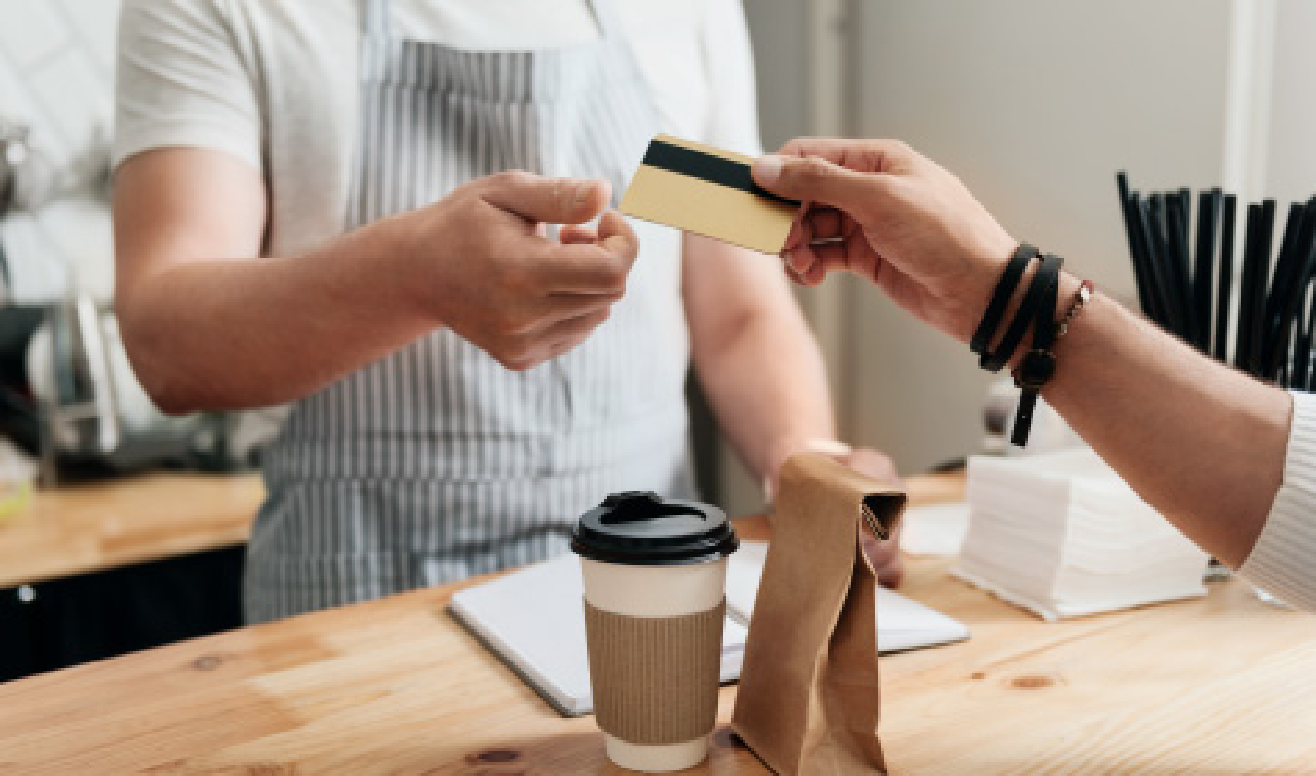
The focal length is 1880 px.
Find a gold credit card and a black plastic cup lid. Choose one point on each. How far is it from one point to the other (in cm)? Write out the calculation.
Gold credit card: pixel (707, 195), depth ~ 106.4 cm
Black plastic cup lid: pixel (652, 530), depth ~ 96.7 cm
Difference across the image ~ 18.5 cm
Depth difference = 106.4 - 96.7 = 9.7 cm
Total distance = sqrt(difference across the image**2 + depth difference**2) = sqrt(18.5**2 + 9.7**2) = 20.9 cm
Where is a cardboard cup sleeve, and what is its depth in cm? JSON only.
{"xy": [655, 674], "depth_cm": 97.6}
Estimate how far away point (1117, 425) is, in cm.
103.2
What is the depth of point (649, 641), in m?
0.969
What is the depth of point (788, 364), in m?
1.590
